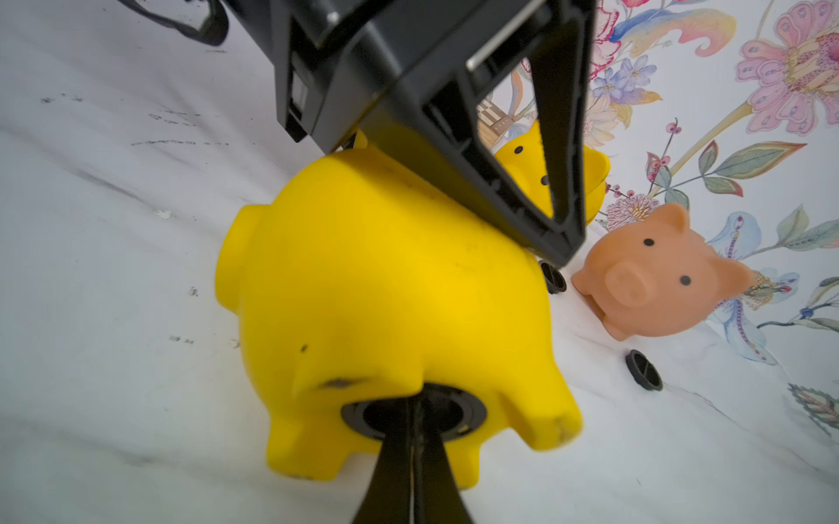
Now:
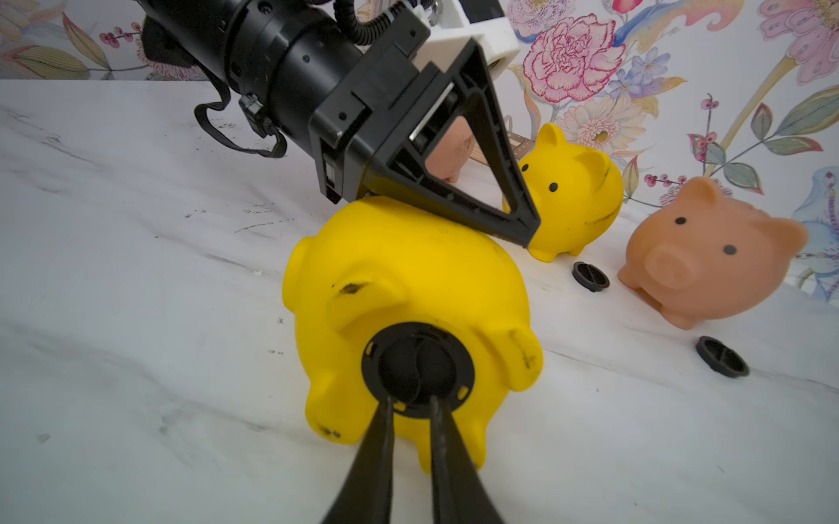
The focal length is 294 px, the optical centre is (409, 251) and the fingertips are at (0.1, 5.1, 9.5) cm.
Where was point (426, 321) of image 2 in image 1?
[440, 383]
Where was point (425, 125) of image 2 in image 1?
[495, 48]
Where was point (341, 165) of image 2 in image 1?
[324, 83]
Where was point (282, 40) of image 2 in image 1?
out of view
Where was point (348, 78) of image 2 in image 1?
out of view
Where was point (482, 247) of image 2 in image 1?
[518, 267]
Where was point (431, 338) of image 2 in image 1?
[441, 393]
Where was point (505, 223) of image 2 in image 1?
[547, 234]
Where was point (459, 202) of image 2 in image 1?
[503, 195]
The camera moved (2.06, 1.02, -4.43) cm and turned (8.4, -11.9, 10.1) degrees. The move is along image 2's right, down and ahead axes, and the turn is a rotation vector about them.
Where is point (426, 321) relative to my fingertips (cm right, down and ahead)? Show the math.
Same point in image 1: (440, 383)
Lens distortion: small
With the camera's turn undone = (440, 383) rotated by (-8.4, 11.9, -10.1) degrees = (540, 434)
Parallax in x = 540 − 426 = 114 px
Pixels from centre = 540 − 409 = 131 px
Depth = (focal length × move right − pixels from centre × move ahead) ÷ parallax = (294 × 2.06 − 131 × (-4.43)) ÷ 114 = (605.64 − (-580.33)) ÷ 114 = 1185.97 ÷ 114 = 10.4 cm
Right of the camera ≈ 0.6 cm
Down from the camera ≈ 2.3 cm
Offset = (right, down, depth) − fingertips = (0.6, 2.3, 10.4) − (0.1, 5.1, 9.5) = (0.5, -2.8, 0.9) cm
Between the fingers? no
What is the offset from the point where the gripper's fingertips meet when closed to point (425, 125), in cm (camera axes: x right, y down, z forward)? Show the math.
Same point in image 1: (495, 48)
Lens distortion: small
With the camera's turn undone = (495, 48) rotated by (-8.4, 11.9, -10.1) degrees = (521, 78)
Parallax in x = 521 − 425 = 96 px
Pixels from centre = 521 − 409 = 112 px
Depth = (focal length × move right − pixels from centre × move ahead) ÷ parallax = (294 × 2.06 − 112 × (-4.43)) ÷ 96 = (605.64 − (-496.16)) ÷ 96 = 1101.8 ÷ 96 = 11.5 cm
Right of the camera ≈ 0.6 cm
Down from the camera ≈ -4.6 cm
Offset = (right, down, depth) − fingertips = (0.6, -4.6, 11.5) − (0.1, 5.1, 9.5) = (0.5, -9.7, 2.0) cm
Between the fingers? no
